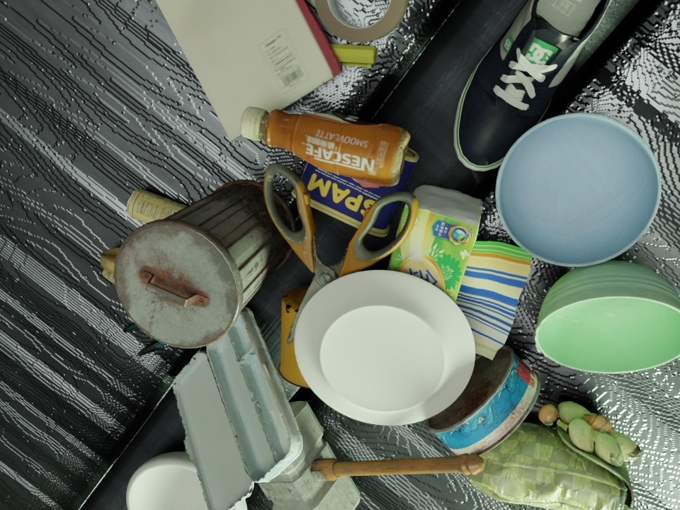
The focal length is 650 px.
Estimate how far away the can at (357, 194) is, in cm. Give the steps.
Edge pixels: (301, 176), (411, 176)
Real span ≈ 12.0 cm
Apparent span = 411 - 301 = 110 px
Distance = focal length × real span / apparent span = 650 × 12.0 / 110 = 70.9 cm
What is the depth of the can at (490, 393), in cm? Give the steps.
Edge pixels: (524, 362), (452, 452)
Real span ≈ 12.9 cm
Apparent span = √((524 - 452)² + (452 - 362)²) = 115 px
Distance = focal length × real span / apparent span = 650 × 12.9 / 115 = 72.9 cm
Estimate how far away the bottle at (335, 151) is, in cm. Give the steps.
Edge pixels: (241, 120), (403, 158)
Real span ≈ 16.6 cm
Apparent span = √((403 - 241)² + (158 - 120)²) = 166 px
Distance = focal length × real span / apparent span = 650 × 16.6 / 166 = 65.0 cm
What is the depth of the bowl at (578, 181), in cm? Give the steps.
Edge pixels: (494, 189), (661, 189)
Real span ≈ 16.7 cm
Apparent span = 661 - 494 = 167 px
Distance = focal length × real span / apparent span = 650 × 16.7 / 167 = 65.0 cm
